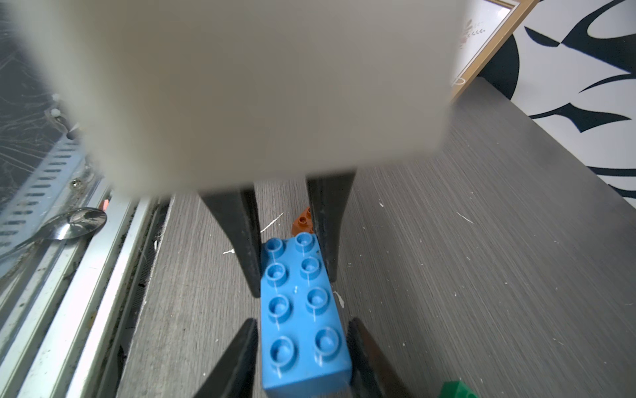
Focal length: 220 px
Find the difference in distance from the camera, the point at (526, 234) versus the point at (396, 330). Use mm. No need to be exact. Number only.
91

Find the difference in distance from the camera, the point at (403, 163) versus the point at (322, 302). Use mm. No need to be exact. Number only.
260

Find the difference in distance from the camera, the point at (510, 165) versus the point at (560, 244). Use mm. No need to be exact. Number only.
97

